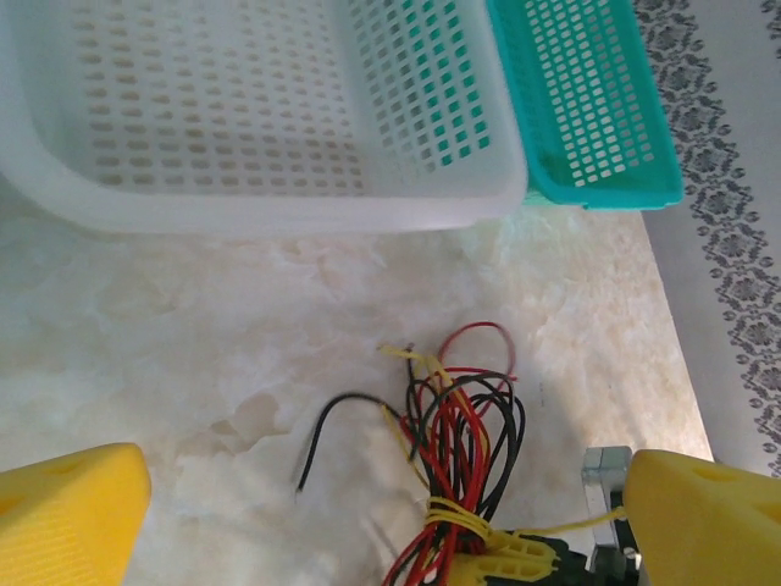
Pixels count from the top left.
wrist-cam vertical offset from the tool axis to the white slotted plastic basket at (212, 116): 4.4 cm up.
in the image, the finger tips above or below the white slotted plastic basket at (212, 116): Below.
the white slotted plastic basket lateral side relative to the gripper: Left.
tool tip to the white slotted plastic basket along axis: 23.2 cm.
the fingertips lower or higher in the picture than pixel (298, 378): Lower.
